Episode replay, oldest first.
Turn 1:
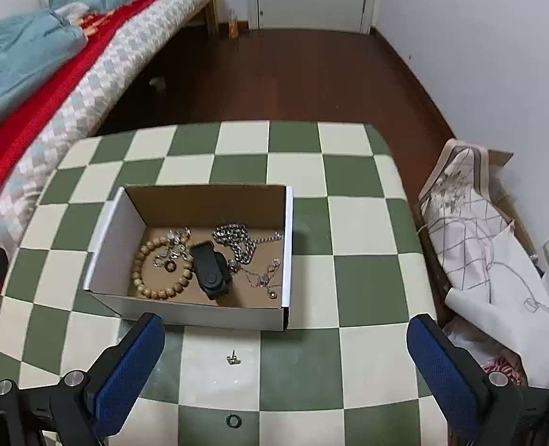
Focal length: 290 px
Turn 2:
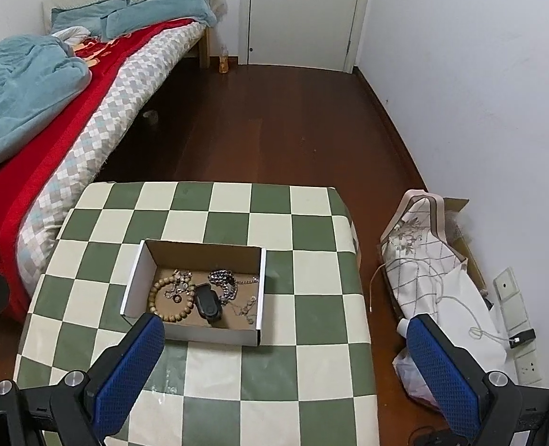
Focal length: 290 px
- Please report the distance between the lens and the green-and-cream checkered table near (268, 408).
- 321 mm
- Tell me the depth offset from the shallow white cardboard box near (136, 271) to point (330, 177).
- 930 mm
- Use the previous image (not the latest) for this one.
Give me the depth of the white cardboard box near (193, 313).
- 227 mm
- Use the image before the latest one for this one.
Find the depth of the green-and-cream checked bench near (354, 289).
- 285 mm
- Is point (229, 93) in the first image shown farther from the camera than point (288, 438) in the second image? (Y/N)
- Y
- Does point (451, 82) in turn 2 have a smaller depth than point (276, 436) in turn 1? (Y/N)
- N
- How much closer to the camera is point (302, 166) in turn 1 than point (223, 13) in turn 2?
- 1381 mm
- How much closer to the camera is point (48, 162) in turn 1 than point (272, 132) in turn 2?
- 1055 mm
